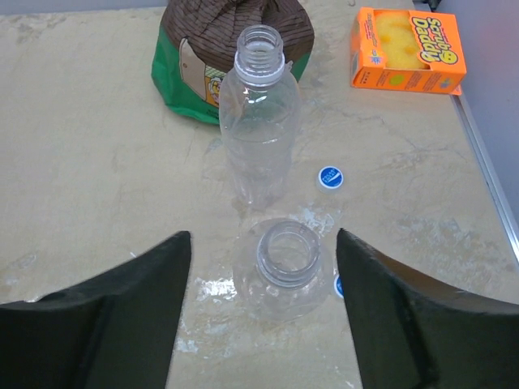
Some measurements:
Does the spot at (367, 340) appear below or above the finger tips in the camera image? In the camera image, the spot at (367, 340) is below the finger tips.
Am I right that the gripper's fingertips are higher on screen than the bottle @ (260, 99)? No.
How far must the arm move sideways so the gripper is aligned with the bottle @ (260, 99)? Something like 0.2 cm to the left.
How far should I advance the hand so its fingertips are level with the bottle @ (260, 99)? Approx. 10.3 cm.
